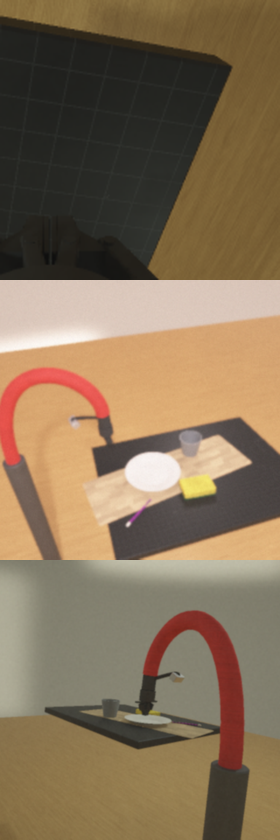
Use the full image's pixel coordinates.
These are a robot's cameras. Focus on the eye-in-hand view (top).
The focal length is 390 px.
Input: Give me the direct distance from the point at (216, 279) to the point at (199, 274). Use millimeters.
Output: 74 millimeters
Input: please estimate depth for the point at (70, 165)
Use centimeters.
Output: 23.0 centimeters
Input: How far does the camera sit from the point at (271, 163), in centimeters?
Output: 134.3 centimeters
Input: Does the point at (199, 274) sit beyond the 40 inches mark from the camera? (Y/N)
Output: Y
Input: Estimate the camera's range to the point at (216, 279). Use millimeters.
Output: 1537 millimeters
